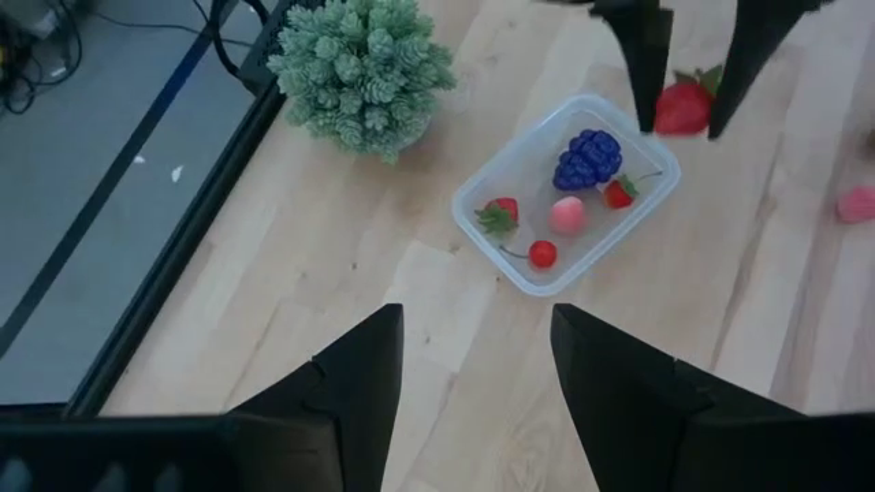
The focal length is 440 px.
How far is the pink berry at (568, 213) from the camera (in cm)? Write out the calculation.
Real span ≈ 3.4 cm
Endpoints: (568, 197), (568, 234)
Apparent span = 234 - 197 = 37 px
Depth = focal length × real span / apparent span = 440 × 3.4 / 37 = 40.4 cm
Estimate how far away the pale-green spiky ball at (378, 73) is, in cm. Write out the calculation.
Real span ≈ 14.0 cm
Endpoints: (279, 34), (434, 96)
Apparent span = √((434 - 279)² + (96 - 34)²) = 167 px
Depth = focal length × real span / apparent span = 440 × 14.0 / 167 = 36.9 cm
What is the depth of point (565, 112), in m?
0.40
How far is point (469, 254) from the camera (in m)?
0.42
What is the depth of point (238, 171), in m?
0.48
